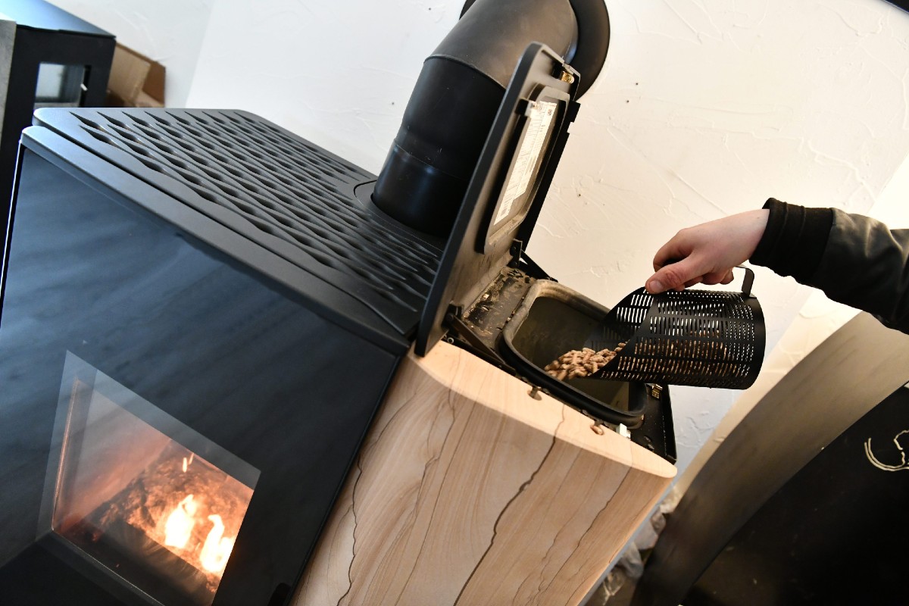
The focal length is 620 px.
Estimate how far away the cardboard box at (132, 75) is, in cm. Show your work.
Endpoints: (119, 42), (119, 106)
True span ≈ 16.5 cm
Span in pixels = 106 − 42 = 64 px
Distance = focal length × true span ÷ span in pixels = 620 × 16.5 ÷ 64 = 159.8 cm
